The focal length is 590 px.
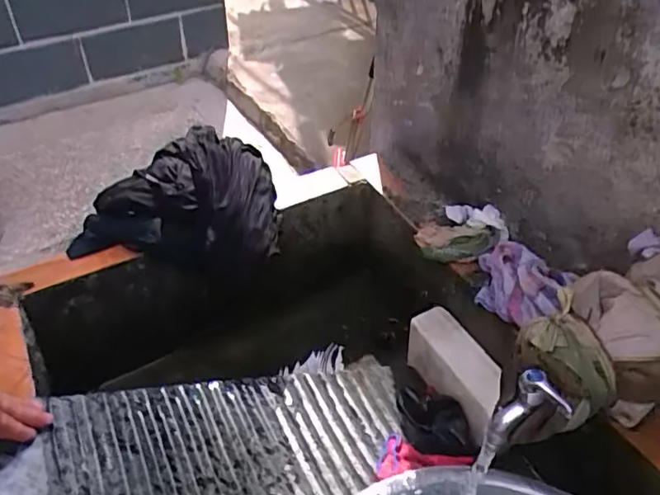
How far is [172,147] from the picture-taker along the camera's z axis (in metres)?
0.956

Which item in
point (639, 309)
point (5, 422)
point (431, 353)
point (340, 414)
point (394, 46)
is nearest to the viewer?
point (639, 309)

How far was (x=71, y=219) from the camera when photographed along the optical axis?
1.881 m

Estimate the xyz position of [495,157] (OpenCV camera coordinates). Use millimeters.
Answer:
(241, -130, 862)

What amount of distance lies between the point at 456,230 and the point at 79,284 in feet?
1.817

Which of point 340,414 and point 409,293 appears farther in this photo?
point 409,293

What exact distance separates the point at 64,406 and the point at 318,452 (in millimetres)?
307

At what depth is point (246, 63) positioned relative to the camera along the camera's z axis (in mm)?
2439

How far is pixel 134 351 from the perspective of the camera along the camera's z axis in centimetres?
95.5

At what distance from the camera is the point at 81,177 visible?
202.2 centimetres

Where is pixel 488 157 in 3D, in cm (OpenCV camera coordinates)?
(23.4, -13.2, 87.2)

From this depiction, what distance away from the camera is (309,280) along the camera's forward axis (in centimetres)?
111.2

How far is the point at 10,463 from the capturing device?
57.6cm

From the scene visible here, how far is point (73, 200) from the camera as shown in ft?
6.365

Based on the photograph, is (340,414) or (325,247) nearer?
(340,414)

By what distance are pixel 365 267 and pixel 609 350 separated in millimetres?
595

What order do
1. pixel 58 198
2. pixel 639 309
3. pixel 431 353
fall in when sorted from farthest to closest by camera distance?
pixel 58 198 > pixel 431 353 > pixel 639 309

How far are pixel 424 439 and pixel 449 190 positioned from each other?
403 millimetres

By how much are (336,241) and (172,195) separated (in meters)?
0.338

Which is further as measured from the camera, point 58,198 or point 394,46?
point 58,198

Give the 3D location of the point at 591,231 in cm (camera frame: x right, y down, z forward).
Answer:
(32.2, -2.0, 72.7)

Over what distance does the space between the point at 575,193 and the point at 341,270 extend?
45.6cm

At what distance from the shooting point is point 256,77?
2.398m
